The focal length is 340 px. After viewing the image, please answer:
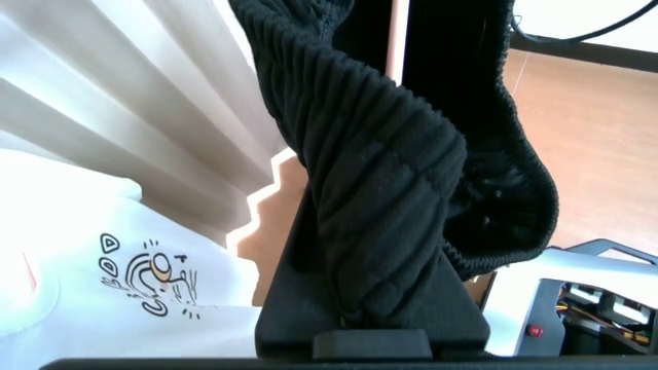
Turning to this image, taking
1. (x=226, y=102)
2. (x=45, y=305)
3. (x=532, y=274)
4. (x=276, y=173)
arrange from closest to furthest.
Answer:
(x=45, y=305) < (x=532, y=274) < (x=226, y=102) < (x=276, y=173)

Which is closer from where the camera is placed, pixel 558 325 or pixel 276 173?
pixel 558 325

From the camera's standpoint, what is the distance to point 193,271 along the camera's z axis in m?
0.680

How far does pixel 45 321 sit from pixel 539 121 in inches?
59.37

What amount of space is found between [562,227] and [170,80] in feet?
4.255

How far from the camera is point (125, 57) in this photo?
29.91 inches

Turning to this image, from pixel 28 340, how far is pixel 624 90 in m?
1.765

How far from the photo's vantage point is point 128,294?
0.500 meters

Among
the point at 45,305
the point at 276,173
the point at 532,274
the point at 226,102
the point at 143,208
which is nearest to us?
the point at 45,305

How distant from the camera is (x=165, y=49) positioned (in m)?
0.841

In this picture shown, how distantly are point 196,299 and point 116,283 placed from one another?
0.734ft

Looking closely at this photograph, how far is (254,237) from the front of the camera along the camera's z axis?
1382 millimetres

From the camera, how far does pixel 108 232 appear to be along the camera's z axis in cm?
50.2

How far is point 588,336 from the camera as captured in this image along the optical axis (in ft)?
2.926

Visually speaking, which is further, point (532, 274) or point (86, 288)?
point (532, 274)

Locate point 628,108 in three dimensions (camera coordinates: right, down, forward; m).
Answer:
(1.107, -0.291, 1.206)

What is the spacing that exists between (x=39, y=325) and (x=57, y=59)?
0.539m

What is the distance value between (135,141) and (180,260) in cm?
40.0

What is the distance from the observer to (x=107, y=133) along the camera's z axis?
2.546 feet

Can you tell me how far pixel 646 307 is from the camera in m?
0.898

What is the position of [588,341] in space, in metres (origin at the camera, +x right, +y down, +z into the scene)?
(0.704, 0.416, 0.885)

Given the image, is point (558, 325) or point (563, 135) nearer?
point (558, 325)

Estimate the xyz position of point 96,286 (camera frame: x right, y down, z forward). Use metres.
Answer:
(-0.314, 0.135, 0.448)
